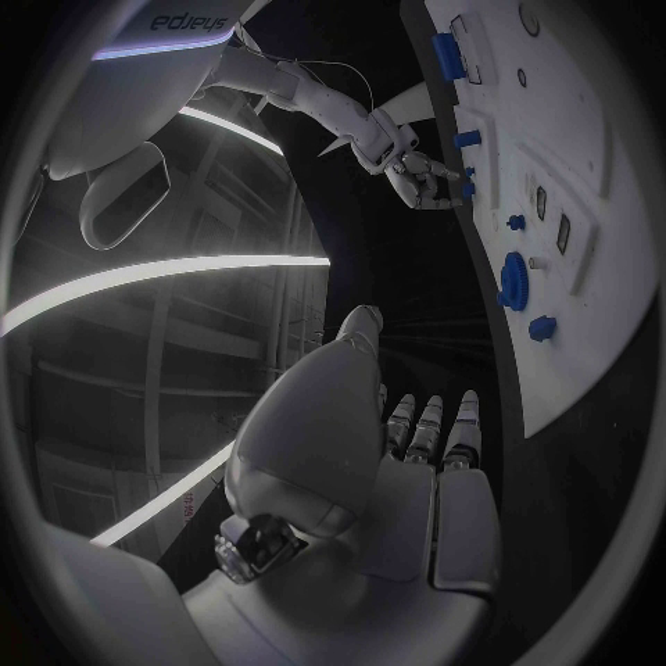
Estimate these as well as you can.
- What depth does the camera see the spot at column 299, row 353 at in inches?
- 95.4 inches.
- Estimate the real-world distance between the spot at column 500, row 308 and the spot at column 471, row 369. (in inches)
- 25.6 inches.
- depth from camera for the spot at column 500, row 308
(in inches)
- 10.4 inches.
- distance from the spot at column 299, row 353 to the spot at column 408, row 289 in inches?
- 64.2 inches.
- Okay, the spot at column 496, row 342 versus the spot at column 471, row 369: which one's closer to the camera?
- The spot at column 496, row 342.
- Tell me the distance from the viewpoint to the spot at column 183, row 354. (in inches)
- 68.9 inches.
